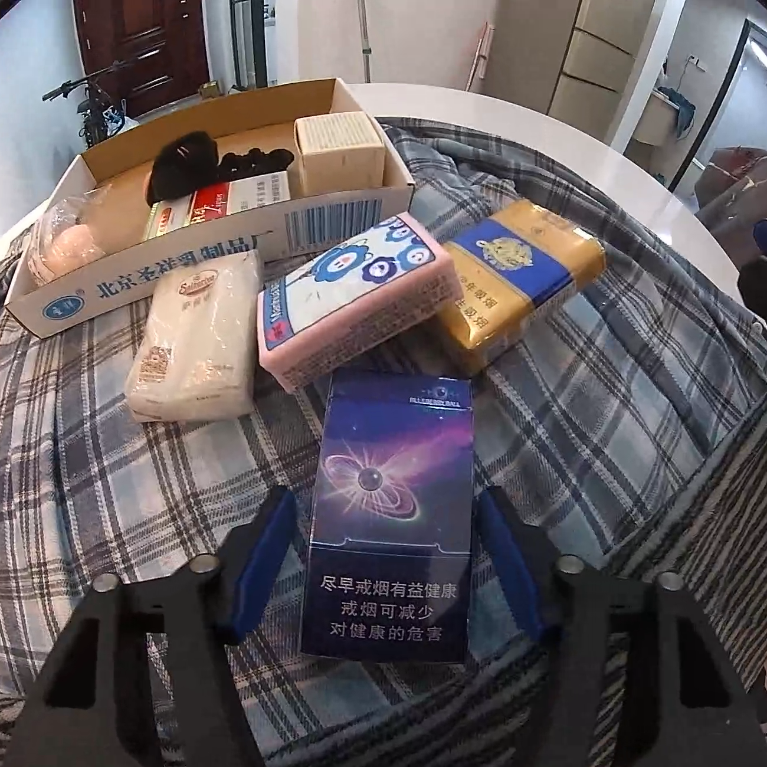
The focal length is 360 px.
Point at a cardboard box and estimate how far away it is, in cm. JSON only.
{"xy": [304, 225], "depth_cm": 16.0}
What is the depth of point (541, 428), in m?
0.131
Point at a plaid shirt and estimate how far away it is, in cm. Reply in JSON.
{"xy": [631, 427], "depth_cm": 13.8}
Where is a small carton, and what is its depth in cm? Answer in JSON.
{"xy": [386, 592], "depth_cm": 9.4}
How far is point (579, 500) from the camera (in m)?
0.120
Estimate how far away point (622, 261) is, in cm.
19.6
